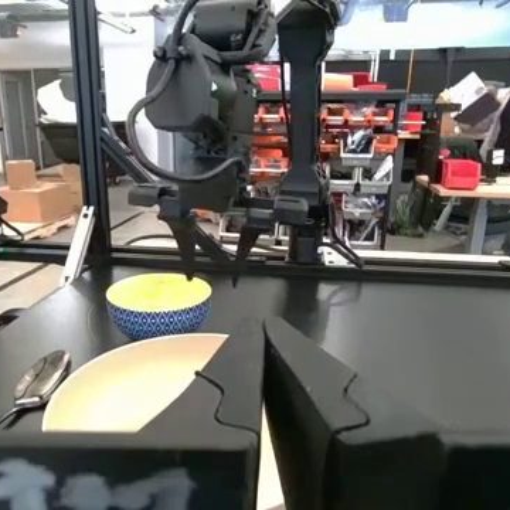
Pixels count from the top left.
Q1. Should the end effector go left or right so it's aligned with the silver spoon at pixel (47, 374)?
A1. Left.

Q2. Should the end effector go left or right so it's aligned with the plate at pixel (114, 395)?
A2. Left.

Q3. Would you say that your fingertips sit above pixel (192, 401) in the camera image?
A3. Yes.

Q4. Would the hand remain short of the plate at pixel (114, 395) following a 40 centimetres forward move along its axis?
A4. No.

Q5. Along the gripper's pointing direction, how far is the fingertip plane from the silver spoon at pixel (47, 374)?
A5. 10.5 inches.

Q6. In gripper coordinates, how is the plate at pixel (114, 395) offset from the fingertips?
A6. Left by 3.7 inches, then down by 7.3 inches, then forward by 8.6 inches.

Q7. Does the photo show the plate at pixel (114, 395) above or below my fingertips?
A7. Below.

